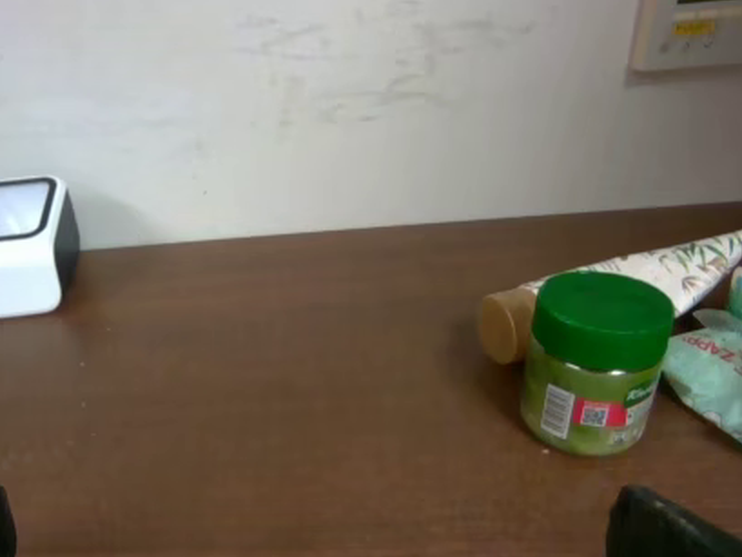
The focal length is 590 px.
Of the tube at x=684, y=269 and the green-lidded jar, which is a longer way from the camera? the tube
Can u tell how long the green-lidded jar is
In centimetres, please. 10.0cm
